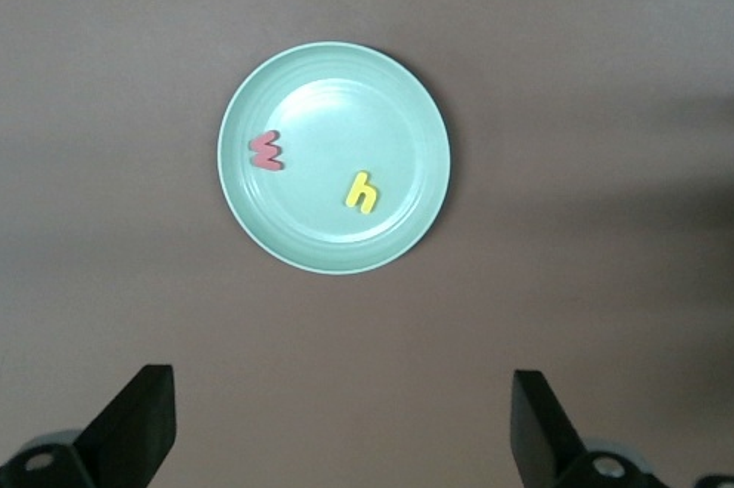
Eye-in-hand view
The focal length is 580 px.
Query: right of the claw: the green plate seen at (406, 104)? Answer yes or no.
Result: Yes
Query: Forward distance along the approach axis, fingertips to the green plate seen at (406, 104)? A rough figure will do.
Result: 13 inches
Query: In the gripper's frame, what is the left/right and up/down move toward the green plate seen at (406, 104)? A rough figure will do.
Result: 1 inch right, 4 inches up
